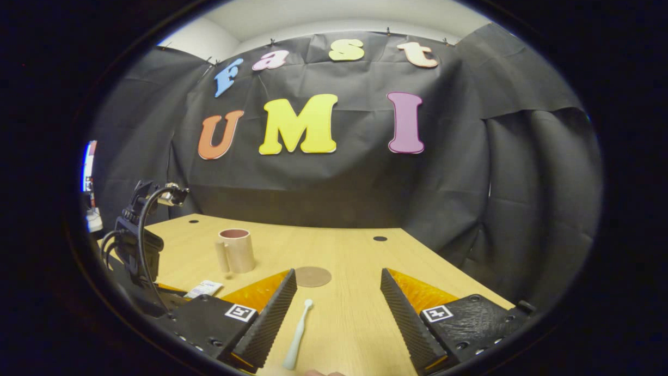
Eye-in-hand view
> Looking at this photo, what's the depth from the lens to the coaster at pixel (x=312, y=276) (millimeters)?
324 millimetres
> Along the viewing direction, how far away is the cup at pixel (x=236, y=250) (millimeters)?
288 millimetres
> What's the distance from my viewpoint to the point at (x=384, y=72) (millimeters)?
677 millimetres
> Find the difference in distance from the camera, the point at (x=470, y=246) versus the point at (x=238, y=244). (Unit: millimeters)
307 millimetres
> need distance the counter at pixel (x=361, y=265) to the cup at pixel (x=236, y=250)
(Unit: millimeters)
289 millimetres
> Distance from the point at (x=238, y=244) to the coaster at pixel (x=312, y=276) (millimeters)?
170 millimetres
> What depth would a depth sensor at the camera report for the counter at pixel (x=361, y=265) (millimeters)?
382 millimetres
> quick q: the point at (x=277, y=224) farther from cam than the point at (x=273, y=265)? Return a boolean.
true
